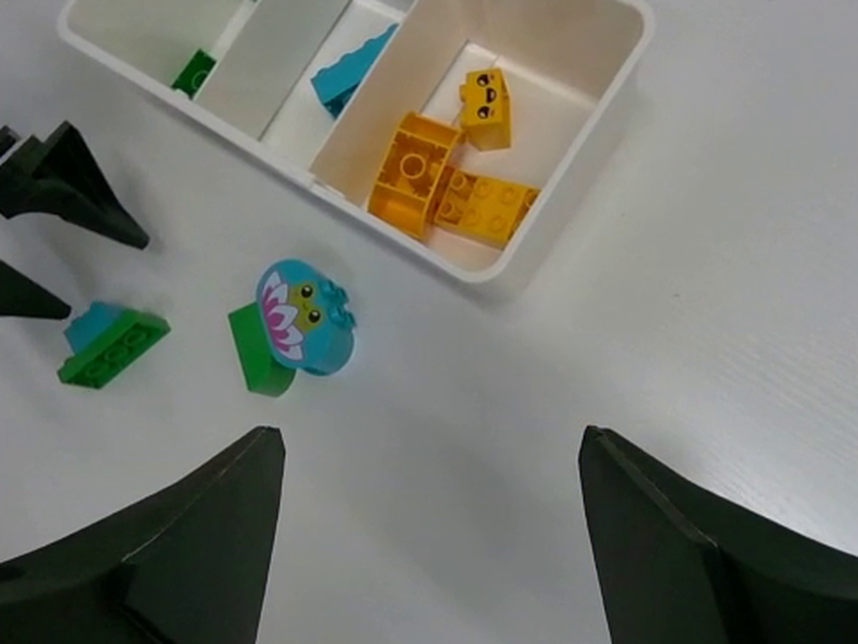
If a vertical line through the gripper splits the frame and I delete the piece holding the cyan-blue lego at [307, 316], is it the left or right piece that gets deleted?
left
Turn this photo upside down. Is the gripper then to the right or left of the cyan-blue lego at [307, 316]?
left
